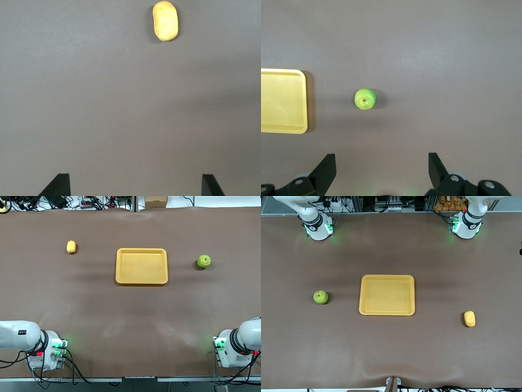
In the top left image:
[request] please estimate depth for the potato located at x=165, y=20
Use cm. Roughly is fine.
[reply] 53 cm
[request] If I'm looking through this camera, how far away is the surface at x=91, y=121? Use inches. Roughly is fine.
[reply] 26 in
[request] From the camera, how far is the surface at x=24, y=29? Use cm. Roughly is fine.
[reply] 62 cm
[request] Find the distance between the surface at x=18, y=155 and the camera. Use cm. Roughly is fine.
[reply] 70 cm
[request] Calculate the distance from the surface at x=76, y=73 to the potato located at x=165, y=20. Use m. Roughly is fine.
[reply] 0.28 m
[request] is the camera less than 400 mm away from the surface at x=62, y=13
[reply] no
